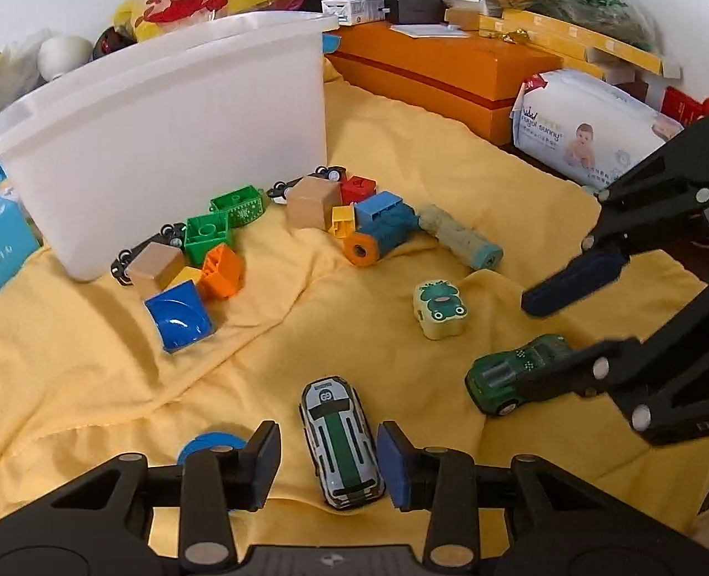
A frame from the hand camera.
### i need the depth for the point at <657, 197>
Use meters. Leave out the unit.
0.137

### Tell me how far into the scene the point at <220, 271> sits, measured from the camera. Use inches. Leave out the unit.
9.3

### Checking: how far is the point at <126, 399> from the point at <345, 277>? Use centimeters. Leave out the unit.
14.5

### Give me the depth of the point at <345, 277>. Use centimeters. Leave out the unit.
25.1

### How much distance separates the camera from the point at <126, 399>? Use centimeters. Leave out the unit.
19.2

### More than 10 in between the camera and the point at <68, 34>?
Yep.

